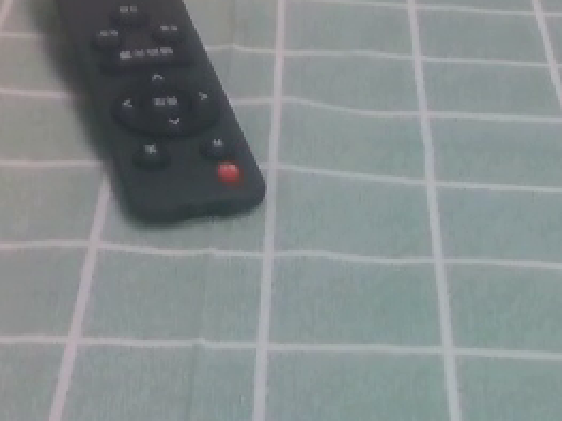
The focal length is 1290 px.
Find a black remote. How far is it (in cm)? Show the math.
Location: (150, 73)
Endpoints: (89, 96), (206, 54)
Apparent span = sqrt((206 - 89)^2 + (96 - 54)^2) = 124 px
Physical span: about 4.2 cm
Depth = focal length * physical span / apparent span = 1290 * 4.2 / 124 = 43.7 cm
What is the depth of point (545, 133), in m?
0.44
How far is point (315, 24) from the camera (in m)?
0.49
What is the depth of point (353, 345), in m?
0.35
